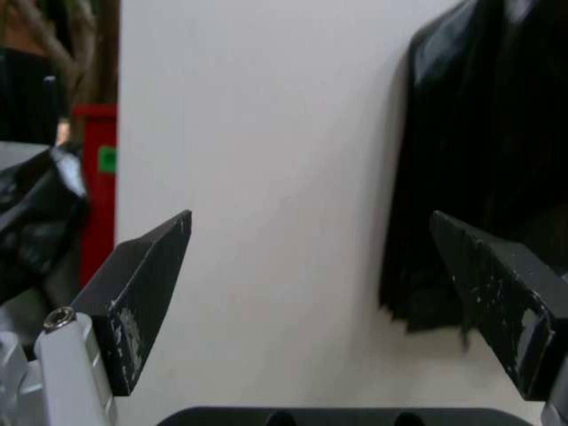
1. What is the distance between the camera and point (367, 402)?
Roughly 471 millimetres from the viewpoint.
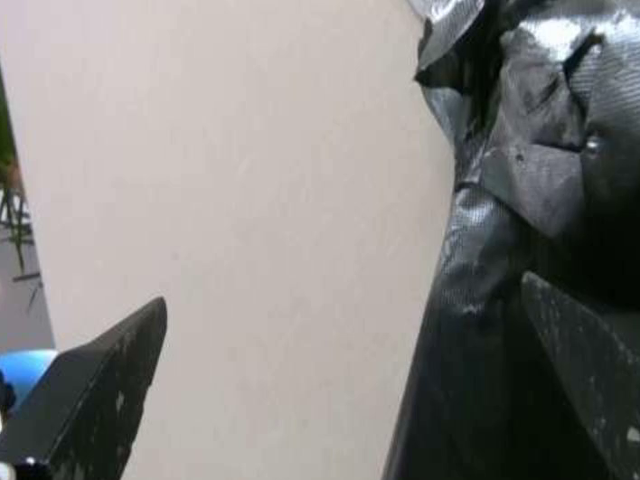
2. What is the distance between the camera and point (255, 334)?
Roughly 267 millimetres from the viewpoint.
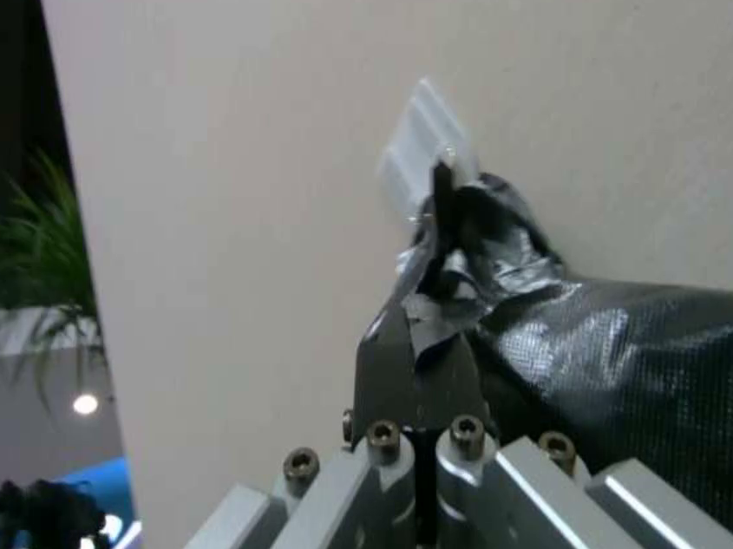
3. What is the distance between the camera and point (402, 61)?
Roughly 183 millimetres from the viewpoint.
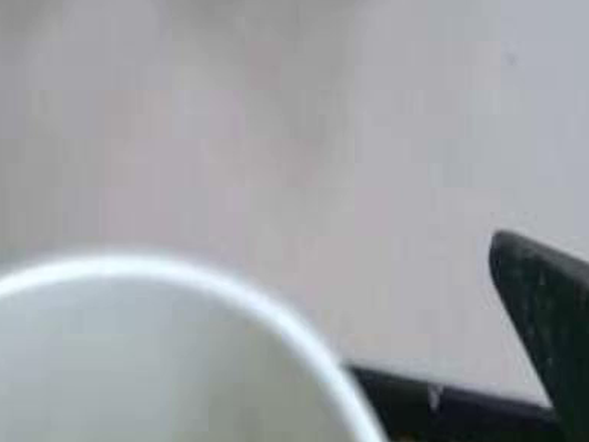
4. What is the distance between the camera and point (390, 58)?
Roughly 516 millimetres from the viewpoint.
